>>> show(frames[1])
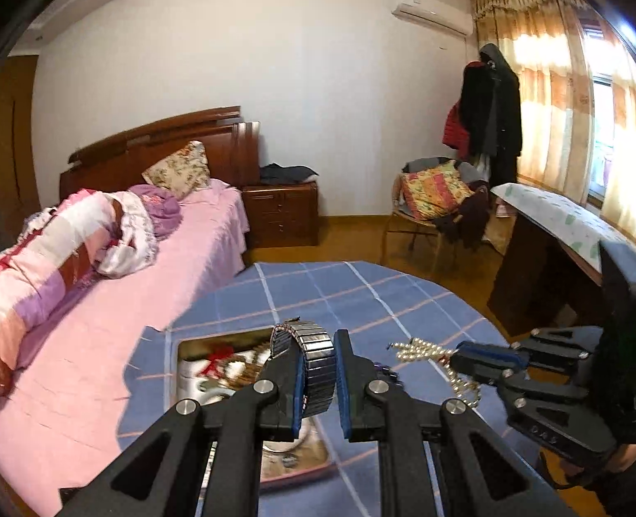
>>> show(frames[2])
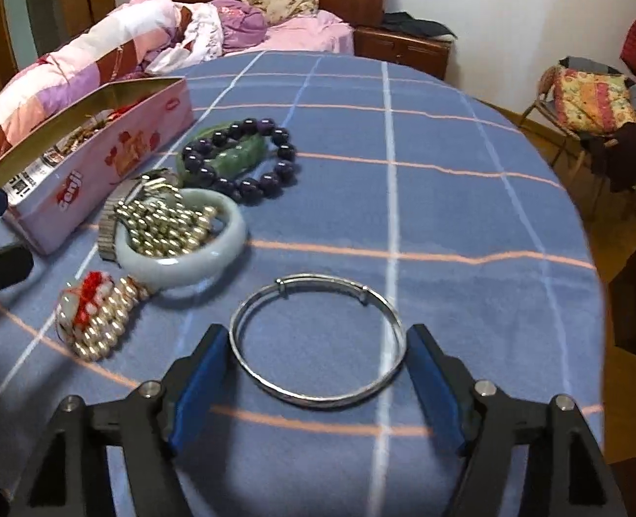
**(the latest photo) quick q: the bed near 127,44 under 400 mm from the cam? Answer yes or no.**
No

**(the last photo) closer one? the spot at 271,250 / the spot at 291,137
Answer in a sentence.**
Between the spot at 271,250 and the spot at 291,137, the one closer to the camera is the spot at 271,250.

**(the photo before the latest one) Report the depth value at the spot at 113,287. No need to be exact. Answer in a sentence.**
The spot at 113,287 appears at a camera distance of 684 mm.

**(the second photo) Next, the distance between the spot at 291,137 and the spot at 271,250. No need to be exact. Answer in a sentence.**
From the spot at 291,137 to the spot at 271,250 it is 120 mm.

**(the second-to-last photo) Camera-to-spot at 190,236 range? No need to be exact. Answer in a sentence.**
The distance between the lens and the spot at 190,236 is 1047 mm.

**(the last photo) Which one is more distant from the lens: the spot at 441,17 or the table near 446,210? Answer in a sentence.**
As for the spot at 441,17 and the table near 446,210, the farther away is the spot at 441,17.

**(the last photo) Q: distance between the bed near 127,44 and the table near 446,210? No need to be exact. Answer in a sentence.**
distance from the bed near 127,44 to the table near 446,210 is roughly 1098 mm

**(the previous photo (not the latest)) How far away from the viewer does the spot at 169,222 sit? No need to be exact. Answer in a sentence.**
The estimated depth of the spot at 169,222 from the camera is 1068 mm.

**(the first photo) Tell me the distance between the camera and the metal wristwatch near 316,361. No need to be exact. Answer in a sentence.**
In camera coordinates, the metal wristwatch near 316,361 has a depth of 99 mm.

